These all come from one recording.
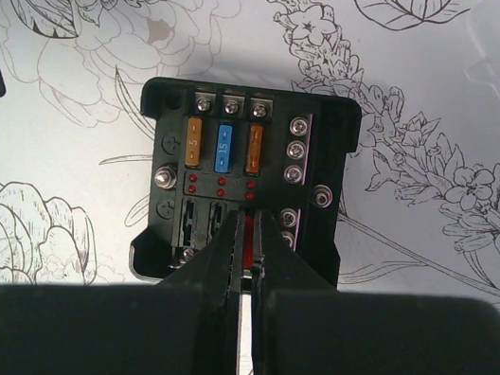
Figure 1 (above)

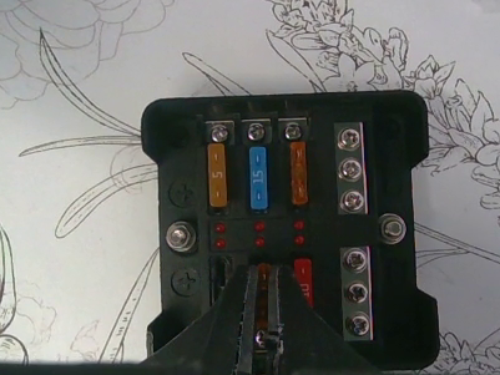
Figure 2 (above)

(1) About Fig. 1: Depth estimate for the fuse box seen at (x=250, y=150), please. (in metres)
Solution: 0.152
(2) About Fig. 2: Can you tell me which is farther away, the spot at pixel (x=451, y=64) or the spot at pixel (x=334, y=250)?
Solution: spot at pixel (x=451, y=64)
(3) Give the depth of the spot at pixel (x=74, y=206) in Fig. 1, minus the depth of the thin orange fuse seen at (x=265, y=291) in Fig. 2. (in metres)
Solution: 0.073
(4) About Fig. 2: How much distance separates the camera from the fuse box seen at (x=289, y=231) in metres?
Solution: 0.153
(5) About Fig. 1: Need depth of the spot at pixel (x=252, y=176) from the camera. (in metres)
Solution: 0.156
